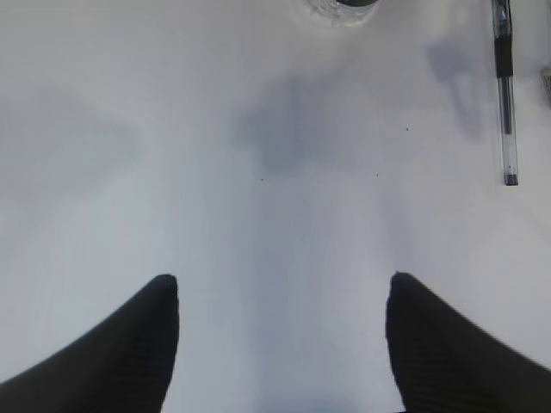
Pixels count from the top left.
Is the fingertip distance to the pen shorter than 100 millimetres? Yes or no?
=> no
